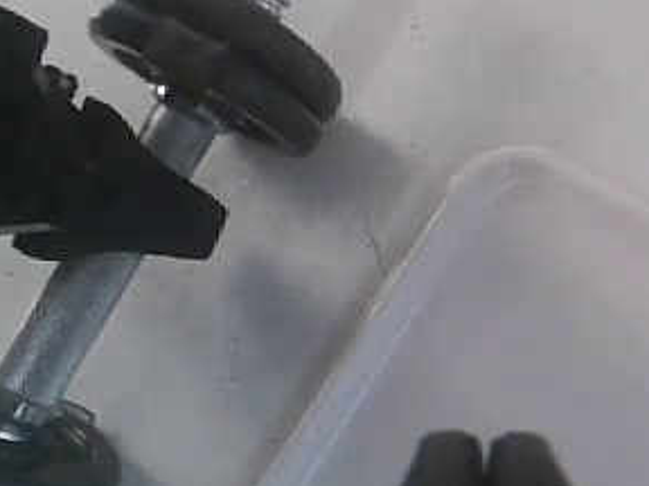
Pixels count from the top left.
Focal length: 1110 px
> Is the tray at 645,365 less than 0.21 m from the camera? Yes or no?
No.
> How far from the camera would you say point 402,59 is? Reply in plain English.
Relative to the camera, point 402,59 sits at a depth of 0.484 m.
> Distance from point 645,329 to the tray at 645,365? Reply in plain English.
The distance from the tray at 645,365 to point 645,329 is 0.014 m.
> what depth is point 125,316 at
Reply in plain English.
In this image, the depth of point 125,316 is roughly 0.479 m.
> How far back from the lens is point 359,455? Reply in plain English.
The distance from the camera to point 359,455 comes out to 0.431 m.
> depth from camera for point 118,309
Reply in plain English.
The camera is separated from point 118,309 by 0.481 m.
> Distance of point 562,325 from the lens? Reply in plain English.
From where the picture was taken, point 562,325 is about 0.426 m away.
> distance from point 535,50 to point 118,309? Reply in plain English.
In the real scene, point 535,50 and point 118,309 are separated by 0.207 m, point to point.
